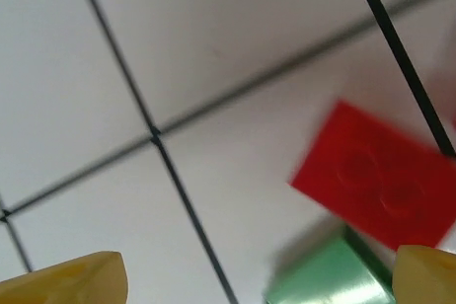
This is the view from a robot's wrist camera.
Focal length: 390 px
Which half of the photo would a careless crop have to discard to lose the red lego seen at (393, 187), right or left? right
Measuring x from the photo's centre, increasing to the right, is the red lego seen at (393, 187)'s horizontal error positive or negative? positive
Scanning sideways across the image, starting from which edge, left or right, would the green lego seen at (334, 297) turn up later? left
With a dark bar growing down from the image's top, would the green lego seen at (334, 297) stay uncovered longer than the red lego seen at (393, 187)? yes
